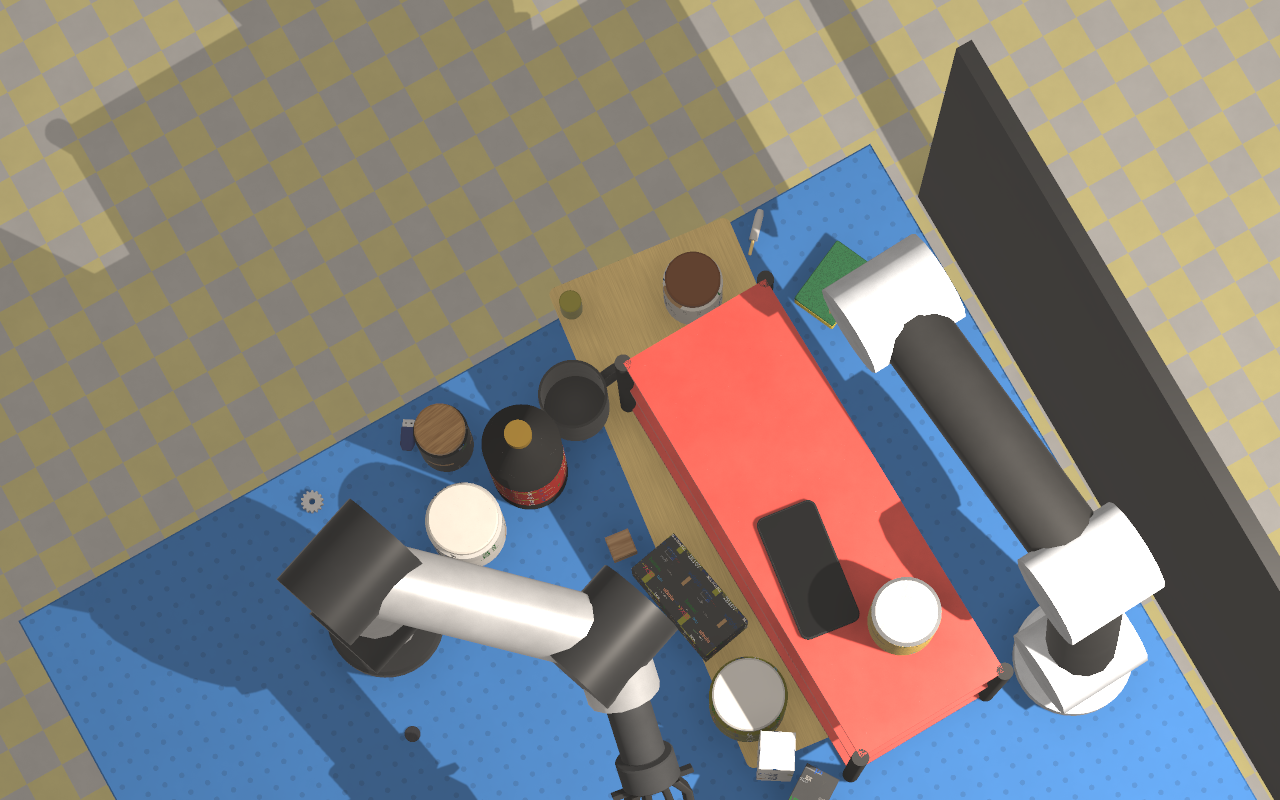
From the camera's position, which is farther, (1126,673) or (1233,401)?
(1233,401)

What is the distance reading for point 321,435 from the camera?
5.244 metres

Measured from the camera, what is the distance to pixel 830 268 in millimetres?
4622

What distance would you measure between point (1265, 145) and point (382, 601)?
5.748 ft

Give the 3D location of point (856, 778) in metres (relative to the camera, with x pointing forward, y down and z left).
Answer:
(4.502, 0.428, -0.245)

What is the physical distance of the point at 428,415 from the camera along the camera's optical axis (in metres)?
4.490

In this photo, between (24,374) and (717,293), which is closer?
(717,293)

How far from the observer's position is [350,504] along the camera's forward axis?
4.028m

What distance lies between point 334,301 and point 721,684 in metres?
1.067

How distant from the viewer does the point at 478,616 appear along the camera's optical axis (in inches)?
159.70

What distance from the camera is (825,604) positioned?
4281mm

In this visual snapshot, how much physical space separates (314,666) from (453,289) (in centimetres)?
82.9

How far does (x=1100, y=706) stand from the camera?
4534 mm

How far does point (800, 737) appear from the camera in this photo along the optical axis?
456.7 centimetres

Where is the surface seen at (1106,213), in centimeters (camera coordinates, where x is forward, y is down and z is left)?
(527.2, -24.7, -61.8)

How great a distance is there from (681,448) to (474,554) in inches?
12.50

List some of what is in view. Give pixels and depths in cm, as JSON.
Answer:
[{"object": "box", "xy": [776, 756], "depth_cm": 435.9}, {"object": "can", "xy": [904, 616], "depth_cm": 417.6}]
